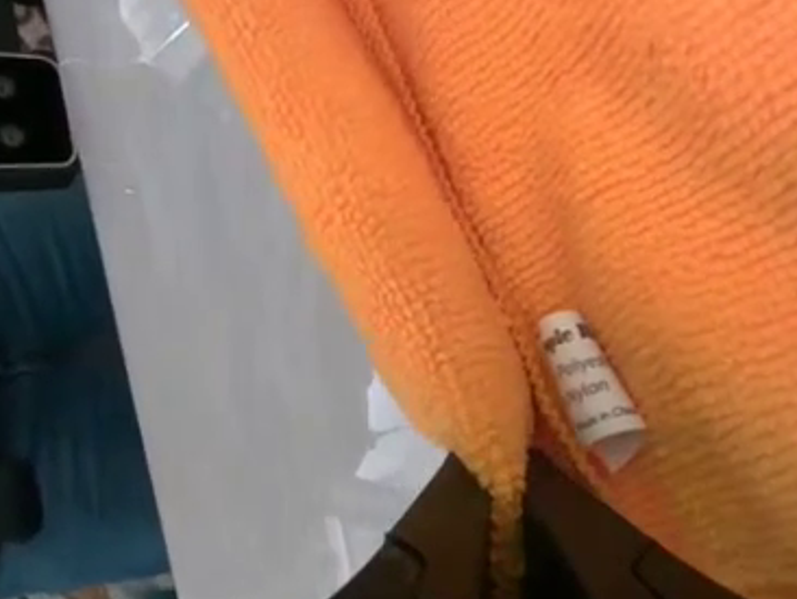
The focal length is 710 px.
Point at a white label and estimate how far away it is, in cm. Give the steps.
Position in the image: (606, 421)
Endpoints: (546, 316), (628, 460)
Size in the image = sqrt((628 - 546)**2 + (460 - 316)**2) = 166 px
Real size ~ 2.5 cm
Depth = focal length * real size / size in the image = 710 * 2.5 / 166 = 10.7 cm
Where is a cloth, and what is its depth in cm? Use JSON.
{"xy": [103, 523], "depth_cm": 83.2}
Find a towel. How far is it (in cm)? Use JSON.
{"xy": [776, 160], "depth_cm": 8.6}
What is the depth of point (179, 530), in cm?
27.3
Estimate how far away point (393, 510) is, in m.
0.167
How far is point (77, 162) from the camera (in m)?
0.278
